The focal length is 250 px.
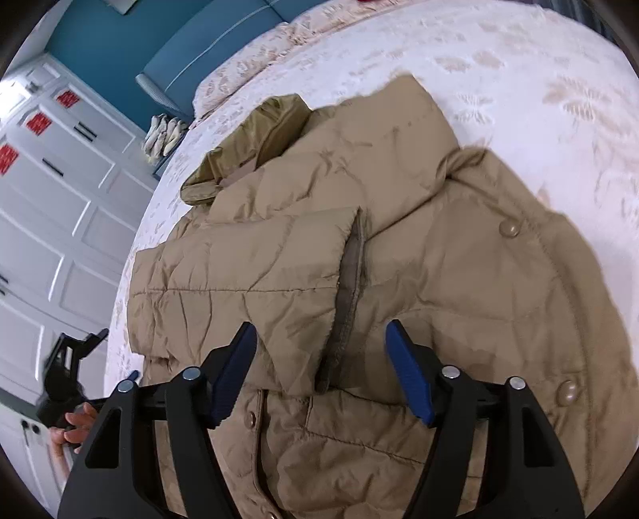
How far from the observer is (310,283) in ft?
0.432

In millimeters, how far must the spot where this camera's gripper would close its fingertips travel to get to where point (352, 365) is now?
27

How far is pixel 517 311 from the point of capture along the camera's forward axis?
0.086 meters

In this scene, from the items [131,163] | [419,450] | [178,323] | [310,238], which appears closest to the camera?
[419,450]

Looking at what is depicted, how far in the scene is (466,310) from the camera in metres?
0.101

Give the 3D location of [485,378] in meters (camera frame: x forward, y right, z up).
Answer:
(0.081, 0.074, -0.053)

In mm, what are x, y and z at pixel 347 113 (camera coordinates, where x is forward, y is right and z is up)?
(214, 28, 145)

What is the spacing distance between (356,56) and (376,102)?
0.371 meters

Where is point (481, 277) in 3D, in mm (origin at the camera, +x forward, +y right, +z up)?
(103, 81, -9)

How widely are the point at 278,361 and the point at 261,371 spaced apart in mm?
17

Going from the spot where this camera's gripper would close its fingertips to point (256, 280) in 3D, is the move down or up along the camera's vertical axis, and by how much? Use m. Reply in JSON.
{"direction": "up", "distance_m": 0.023}

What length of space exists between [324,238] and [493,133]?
0.627 feet

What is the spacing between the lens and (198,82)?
1.072m

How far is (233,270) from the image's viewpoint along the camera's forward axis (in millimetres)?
167

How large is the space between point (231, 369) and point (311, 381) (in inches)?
1.95

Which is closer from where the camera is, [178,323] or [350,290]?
[350,290]

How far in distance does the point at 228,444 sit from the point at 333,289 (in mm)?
134

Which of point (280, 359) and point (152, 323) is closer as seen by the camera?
point (280, 359)

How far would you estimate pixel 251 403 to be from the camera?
0.454 feet

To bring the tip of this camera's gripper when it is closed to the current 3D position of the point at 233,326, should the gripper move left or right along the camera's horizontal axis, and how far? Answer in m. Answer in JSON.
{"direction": "left", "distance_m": 0.058}

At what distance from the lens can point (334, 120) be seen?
0.712 feet

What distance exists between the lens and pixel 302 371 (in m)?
0.115

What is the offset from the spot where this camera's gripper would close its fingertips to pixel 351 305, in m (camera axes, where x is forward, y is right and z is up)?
(0.001, 0.016, 0.011)

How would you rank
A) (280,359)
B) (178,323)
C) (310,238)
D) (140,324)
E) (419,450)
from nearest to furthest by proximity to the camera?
(419,450), (280,359), (310,238), (178,323), (140,324)

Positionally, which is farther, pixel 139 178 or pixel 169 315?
pixel 139 178

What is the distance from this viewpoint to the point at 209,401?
62mm

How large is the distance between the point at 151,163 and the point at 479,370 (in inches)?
81.01
